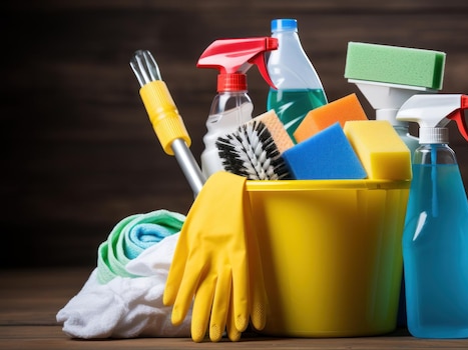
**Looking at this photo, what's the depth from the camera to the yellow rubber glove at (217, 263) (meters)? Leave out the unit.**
1.565

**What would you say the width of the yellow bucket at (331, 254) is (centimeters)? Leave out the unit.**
17.7

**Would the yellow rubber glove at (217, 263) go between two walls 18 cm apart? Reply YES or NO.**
YES

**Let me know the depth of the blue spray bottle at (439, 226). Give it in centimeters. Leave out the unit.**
155.8

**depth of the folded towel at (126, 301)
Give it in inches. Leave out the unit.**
62.8

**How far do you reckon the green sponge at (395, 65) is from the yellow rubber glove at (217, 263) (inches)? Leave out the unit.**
12.8

